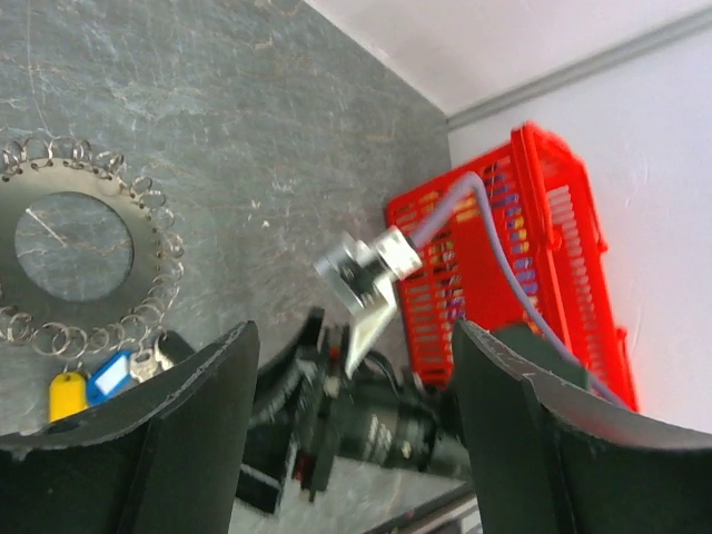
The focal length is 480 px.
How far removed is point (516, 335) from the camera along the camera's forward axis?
0.837 ft

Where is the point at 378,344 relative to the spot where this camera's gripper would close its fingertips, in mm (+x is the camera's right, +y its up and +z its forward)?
(31, -86, 506)

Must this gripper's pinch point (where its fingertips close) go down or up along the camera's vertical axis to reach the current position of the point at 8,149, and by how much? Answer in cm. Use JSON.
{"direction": "up", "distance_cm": 10.4}

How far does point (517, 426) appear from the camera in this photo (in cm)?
9.0

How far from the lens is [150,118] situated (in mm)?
446

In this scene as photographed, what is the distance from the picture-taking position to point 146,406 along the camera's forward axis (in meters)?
0.08

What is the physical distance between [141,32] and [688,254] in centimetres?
81.3

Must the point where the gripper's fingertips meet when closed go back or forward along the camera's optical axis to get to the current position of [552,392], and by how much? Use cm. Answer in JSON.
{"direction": "back", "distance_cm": 6.0}

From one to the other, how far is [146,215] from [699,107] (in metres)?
0.84

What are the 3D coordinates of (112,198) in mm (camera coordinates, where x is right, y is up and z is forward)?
(-203, 57, 402)

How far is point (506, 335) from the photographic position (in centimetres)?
25.6

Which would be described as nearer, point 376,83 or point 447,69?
point 376,83

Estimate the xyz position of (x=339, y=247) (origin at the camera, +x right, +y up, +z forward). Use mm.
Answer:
(-9, 11, 268)

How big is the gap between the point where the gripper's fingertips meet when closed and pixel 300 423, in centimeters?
13.0

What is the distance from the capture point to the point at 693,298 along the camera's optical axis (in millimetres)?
737

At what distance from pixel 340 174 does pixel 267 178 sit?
0.472ft

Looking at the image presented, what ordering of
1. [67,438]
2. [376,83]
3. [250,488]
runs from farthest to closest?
[376,83] → [250,488] → [67,438]

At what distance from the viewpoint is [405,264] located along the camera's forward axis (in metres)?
0.26

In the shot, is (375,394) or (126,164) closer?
(375,394)

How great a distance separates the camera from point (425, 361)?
0.68m

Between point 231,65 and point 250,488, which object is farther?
point 231,65

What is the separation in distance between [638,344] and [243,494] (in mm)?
726

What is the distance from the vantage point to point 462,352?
13.6cm

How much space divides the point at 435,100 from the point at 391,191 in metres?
0.31

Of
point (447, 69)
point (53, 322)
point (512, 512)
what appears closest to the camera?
point (512, 512)

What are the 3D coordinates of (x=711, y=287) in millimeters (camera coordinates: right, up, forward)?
(546, -32, 725)

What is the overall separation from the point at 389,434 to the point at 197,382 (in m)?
0.21
